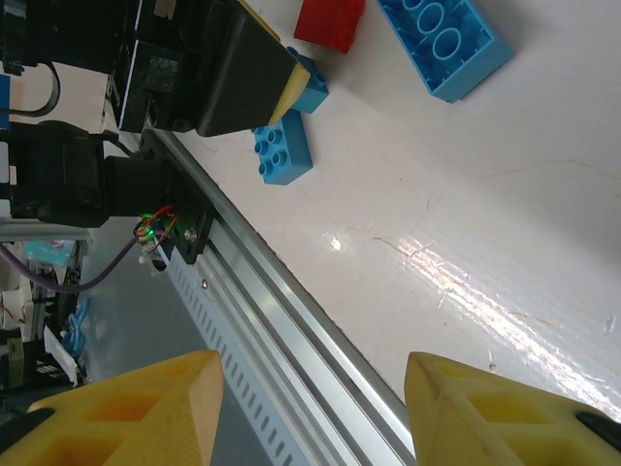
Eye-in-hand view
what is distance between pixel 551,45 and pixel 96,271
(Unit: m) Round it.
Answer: 0.74 m
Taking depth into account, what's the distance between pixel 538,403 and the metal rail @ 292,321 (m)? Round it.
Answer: 0.22 m
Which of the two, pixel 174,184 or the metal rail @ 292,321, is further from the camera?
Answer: pixel 174,184
